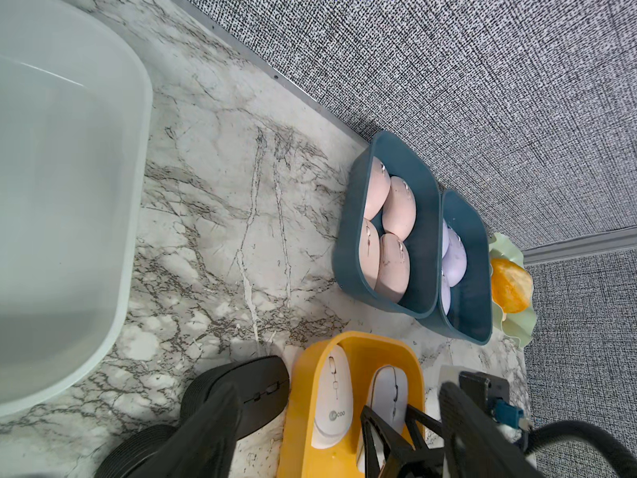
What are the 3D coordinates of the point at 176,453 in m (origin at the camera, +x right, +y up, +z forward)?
(-0.034, -0.049, 0.066)

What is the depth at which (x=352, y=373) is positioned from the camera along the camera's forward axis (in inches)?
12.88

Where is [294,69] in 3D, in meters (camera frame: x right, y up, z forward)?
(-0.035, 0.236, 0.404)

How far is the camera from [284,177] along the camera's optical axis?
1.128 feet

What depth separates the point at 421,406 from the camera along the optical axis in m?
0.29

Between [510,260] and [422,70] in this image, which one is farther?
[510,260]

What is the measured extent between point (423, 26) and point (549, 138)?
29.1 centimetres

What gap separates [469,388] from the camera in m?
0.20

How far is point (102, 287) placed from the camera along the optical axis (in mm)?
221

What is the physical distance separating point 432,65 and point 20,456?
0.53m

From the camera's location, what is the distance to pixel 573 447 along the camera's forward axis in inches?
21.69

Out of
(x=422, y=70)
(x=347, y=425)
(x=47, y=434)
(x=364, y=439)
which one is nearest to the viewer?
(x=47, y=434)

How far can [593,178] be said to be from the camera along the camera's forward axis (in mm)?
484

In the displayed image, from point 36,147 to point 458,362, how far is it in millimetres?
594

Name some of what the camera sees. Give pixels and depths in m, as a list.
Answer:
- translucent white tub [26, 207]: 0.209 m

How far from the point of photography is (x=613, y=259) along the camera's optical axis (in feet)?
1.98

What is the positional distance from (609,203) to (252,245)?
730 millimetres

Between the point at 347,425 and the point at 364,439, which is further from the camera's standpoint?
the point at 347,425
